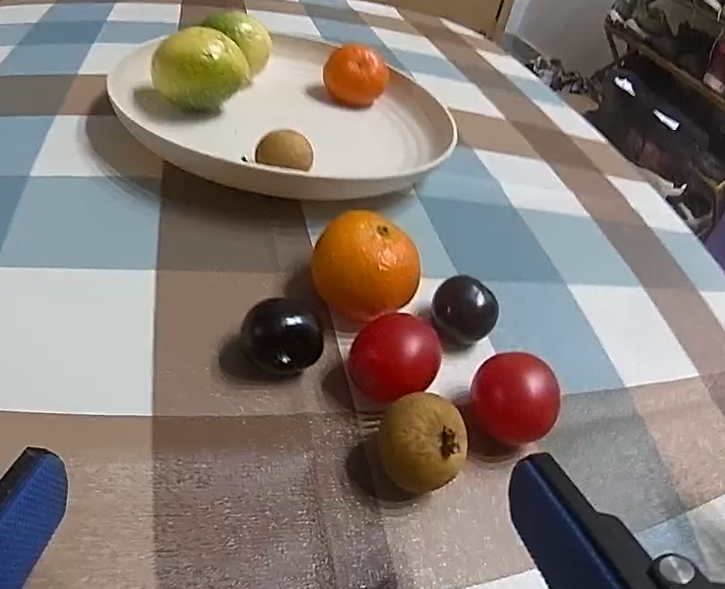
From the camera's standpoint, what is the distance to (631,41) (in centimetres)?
141.1

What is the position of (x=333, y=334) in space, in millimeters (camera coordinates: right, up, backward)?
(-10, -15, -194)

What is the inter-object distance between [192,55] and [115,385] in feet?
0.584

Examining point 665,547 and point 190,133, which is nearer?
point 665,547

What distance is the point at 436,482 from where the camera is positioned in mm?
144

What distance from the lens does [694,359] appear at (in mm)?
252

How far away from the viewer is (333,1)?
0.568 meters

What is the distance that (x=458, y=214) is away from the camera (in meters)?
0.279

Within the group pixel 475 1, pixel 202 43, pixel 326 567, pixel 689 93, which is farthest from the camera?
pixel 475 1

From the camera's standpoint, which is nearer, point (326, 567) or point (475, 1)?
point (326, 567)

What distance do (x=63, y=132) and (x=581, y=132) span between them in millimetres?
427

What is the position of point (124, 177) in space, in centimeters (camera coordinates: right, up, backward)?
(-11.0, 5.5, -22.7)

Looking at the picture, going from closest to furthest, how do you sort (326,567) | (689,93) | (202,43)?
(326,567) → (202,43) → (689,93)

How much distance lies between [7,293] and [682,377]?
30.7cm

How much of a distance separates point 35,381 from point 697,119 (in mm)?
1754

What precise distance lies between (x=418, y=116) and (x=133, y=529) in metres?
0.285

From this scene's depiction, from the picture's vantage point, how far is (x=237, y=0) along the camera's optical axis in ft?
1.618

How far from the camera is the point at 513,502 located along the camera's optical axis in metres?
0.112

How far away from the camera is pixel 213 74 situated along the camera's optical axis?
9.89 inches

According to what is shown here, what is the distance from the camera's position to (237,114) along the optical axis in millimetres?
288

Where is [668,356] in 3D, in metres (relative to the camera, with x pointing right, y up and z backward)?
(0.162, -0.031, -0.246)

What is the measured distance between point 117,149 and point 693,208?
154.8cm

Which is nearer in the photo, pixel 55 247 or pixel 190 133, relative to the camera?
pixel 55 247
